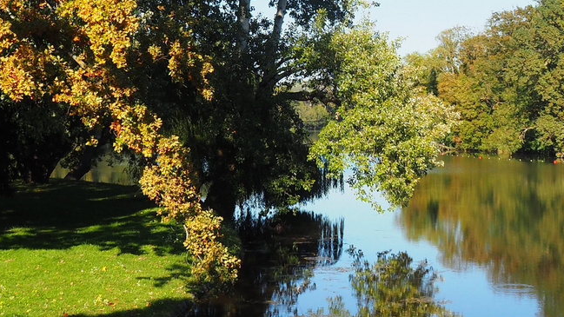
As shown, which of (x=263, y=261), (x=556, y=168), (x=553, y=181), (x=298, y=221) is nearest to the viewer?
(x=263, y=261)

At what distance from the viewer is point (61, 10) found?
1527 centimetres

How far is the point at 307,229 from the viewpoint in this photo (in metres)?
31.0

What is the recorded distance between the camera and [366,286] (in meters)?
21.4

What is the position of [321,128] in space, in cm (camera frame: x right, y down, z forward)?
(135, -107, 2810)

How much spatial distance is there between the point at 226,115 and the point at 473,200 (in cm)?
1781

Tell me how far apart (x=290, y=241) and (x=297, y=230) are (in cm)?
259

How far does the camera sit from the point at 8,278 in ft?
56.1

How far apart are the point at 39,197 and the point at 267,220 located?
8.77 m

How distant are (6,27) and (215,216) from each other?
549 cm

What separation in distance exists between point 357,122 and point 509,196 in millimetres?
17751

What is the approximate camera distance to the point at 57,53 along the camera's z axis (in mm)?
17224

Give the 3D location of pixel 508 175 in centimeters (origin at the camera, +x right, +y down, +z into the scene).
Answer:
(1489, 105, 5339)

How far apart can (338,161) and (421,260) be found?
4022 millimetres

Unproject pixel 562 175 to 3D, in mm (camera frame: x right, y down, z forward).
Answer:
(18654, 1069, 53968)

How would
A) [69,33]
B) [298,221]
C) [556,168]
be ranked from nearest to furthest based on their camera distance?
[69,33] < [298,221] < [556,168]

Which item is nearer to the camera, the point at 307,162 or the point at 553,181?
the point at 307,162

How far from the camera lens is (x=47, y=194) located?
106 ft

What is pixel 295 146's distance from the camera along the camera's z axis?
27904mm

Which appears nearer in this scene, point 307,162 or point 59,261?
point 59,261

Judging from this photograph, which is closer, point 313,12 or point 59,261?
point 59,261

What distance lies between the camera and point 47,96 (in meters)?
19.0

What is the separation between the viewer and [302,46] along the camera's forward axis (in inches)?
1085
